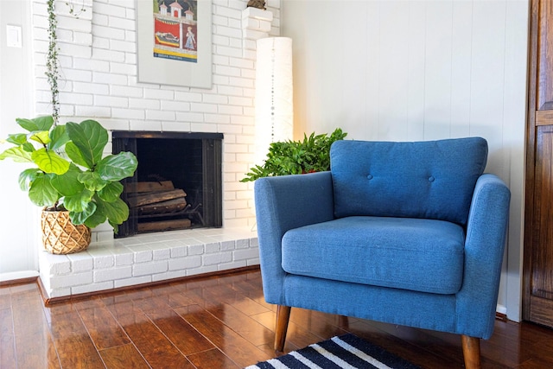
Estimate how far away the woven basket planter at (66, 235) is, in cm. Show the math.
Opposite edges: (41, 232), (91, 232)
Actual size ~ 27.2 cm
Apparent size = 91 - 41 = 50 px
Focal length ~ 440 px
Depth = focal length * actual size / apparent size = 440 * 27.2 / 50 = 239.4 cm
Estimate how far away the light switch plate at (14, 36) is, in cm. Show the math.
Opposite edges: (13, 25), (13, 47)
Actual size ~ 12.7 cm
Apparent size = 47 - 25 = 22 px
Depth = focal length * actual size / apparent size = 440 * 12.7 / 22 = 254.0 cm
